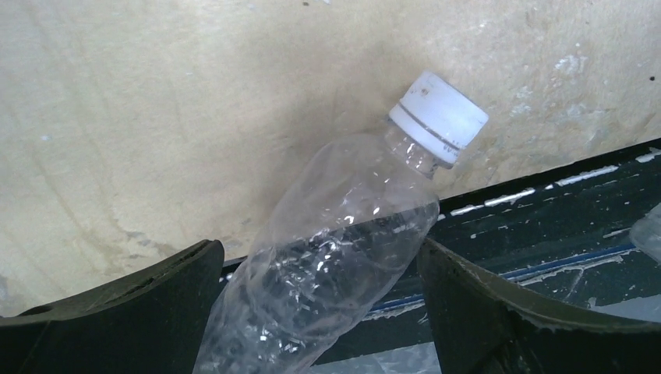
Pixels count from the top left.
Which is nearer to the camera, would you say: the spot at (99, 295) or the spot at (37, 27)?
spot at (99, 295)

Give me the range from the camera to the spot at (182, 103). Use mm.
151

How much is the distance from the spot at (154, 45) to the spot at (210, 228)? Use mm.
99

